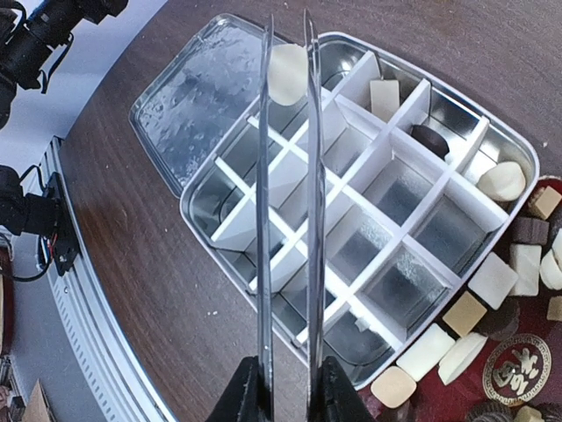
Q1. What is the depth separation between pixel <493, 229> and pixel <184, 49>, the farther of the two? Use a full sentence.
A1. Along the optical axis, pixel <184, 49> is offset behind pixel <493, 229> by 18 centimeters.

Q2. Could you tell me how far apart pixel <536, 147> and pixel <223, 60> really are? Use a full sentence.
A2. The direct distance between pixel <536, 147> and pixel <223, 60> works out to 32 centimeters.

Q3. What's the distance to pixel <536, 147> from the camera position? Use a full sentence.
A3. Pixel <536, 147> sits 17 centimeters from the camera.

Q4. What's the distance to pixel <425, 95> from the camera position? Use a full sentence.
A4. The range from the camera to pixel <425, 95> is 17 centimeters.

Q5. quick q: pixel <387, 283> under 13 centimeters from the cam? Answer yes or no.
A5. no

Q6. Give me the depth of pixel <514, 125>. Use a full sentence.
A6. From the lens, pixel <514, 125> is about 18 centimeters away.

